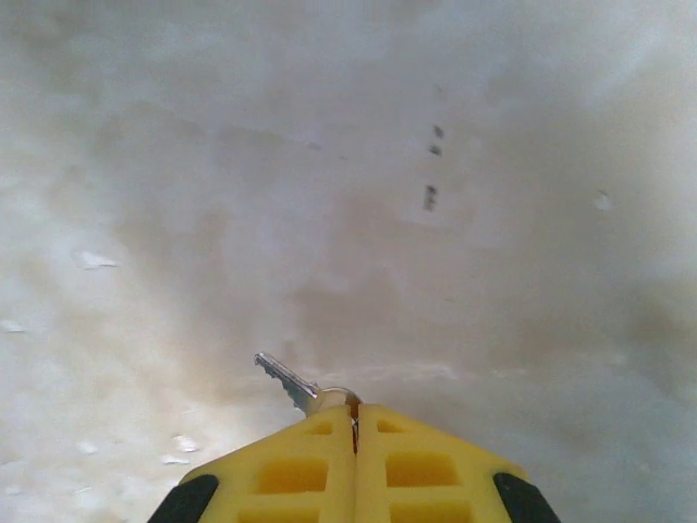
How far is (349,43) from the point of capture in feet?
0.347

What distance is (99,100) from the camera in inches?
5.05

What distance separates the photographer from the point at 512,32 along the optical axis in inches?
3.78

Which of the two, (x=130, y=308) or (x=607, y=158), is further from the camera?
(x=130, y=308)

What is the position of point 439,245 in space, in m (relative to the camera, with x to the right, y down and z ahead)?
(0.024, -0.005, 0.112)

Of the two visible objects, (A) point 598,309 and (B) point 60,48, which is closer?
(A) point 598,309

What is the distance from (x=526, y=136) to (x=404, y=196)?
3.2 centimetres

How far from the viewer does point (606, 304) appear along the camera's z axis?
0.342 ft

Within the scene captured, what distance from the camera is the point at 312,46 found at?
10.8cm

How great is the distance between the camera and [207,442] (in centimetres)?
14.9

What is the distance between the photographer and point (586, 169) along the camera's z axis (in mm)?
99

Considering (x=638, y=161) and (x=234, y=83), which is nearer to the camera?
(x=638, y=161)

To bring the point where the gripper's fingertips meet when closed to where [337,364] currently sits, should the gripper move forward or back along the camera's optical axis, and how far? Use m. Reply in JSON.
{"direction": "forward", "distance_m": 0.035}

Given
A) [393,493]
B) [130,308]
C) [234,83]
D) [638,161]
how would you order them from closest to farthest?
[393,493], [638,161], [234,83], [130,308]

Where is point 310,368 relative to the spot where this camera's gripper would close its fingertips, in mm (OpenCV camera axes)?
(-12, -4, 38)

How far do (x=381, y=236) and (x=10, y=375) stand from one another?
0.529 ft

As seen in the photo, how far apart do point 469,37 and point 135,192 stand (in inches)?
4.12

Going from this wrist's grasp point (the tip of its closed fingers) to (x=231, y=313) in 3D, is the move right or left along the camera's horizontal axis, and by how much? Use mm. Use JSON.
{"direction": "left", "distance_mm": 37}

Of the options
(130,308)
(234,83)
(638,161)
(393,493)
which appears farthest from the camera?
(130,308)

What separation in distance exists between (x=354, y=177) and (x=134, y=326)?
0.303 feet

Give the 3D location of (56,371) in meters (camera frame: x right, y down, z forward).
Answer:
(-0.111, 0.040, 0.161)

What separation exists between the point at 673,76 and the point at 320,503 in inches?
4.24

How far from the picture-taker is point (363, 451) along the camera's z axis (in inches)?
2.77

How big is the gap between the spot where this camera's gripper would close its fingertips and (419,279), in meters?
0.043

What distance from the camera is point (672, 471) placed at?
109 millimetres

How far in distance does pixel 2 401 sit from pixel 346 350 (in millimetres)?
152

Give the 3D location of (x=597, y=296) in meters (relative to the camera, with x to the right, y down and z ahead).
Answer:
(0.061, 0.008, 0.104)
